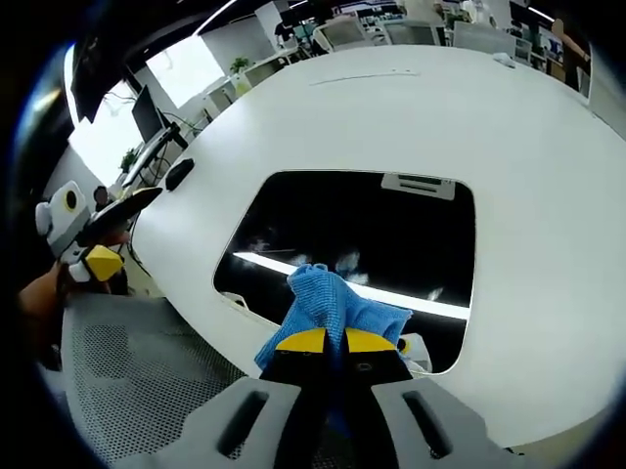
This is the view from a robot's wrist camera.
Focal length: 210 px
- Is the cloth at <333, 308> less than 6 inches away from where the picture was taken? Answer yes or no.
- Yes.
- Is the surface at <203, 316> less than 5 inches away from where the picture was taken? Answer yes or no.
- No.
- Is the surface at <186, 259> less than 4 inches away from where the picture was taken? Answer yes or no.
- No.
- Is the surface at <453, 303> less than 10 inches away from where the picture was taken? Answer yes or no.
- Yes.
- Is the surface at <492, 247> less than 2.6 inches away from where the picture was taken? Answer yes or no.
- No.
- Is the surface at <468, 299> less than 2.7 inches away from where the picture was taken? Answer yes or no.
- No.
